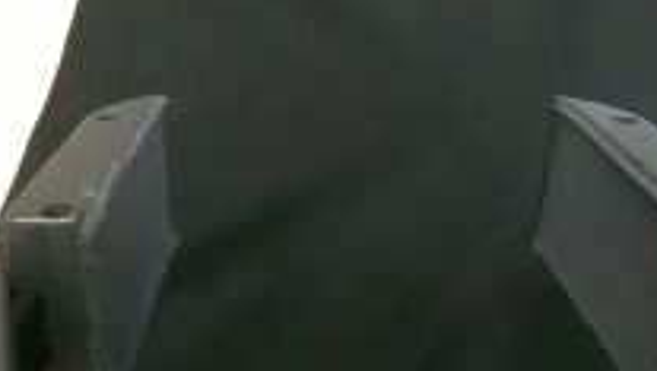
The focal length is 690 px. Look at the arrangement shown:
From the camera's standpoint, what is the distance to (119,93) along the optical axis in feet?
0.560

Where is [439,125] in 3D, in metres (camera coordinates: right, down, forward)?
(0.026, -0.015, 0.166)

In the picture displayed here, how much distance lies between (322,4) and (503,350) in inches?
3.79

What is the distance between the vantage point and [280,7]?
0.180 metres

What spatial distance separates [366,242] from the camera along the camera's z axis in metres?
0.155

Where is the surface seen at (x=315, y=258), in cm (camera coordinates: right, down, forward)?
(-0.3, 1.6, 15.4)

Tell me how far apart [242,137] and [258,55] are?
2.3cm

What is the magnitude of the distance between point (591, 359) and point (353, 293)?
49 millimetres

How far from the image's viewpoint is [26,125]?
0.542 feet

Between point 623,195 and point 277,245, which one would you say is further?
point 277,245

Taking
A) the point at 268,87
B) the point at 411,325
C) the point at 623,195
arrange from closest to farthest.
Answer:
the point at 623,195 → the point at 411,325 → the point at 268,87

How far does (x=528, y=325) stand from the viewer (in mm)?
147

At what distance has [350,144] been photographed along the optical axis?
0.165m

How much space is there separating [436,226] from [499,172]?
0.066 feet

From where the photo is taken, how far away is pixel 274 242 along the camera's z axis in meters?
0.156

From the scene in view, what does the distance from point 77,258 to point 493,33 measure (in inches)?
5.12

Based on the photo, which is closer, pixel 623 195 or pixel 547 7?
pixel 623 195

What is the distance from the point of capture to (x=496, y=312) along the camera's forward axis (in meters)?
0.149

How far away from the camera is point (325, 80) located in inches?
6.77

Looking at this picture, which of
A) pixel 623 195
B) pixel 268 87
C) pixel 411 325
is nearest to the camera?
pixel 623 195

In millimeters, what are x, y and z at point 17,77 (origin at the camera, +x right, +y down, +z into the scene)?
(-80, -28, 172)

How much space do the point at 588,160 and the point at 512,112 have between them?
7.1 centimetres
